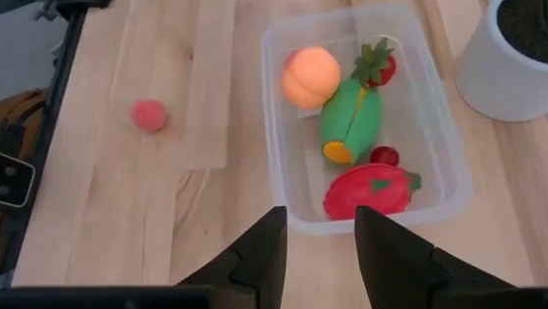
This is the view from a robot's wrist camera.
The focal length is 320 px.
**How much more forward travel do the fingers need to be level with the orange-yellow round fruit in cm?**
16.2 centimeters.

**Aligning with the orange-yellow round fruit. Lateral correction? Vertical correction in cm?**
0.1 centimeters to the left, 3.1 centimeters up.

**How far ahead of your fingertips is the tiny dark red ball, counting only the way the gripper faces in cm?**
15.6 centimeters.

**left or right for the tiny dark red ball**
Right.

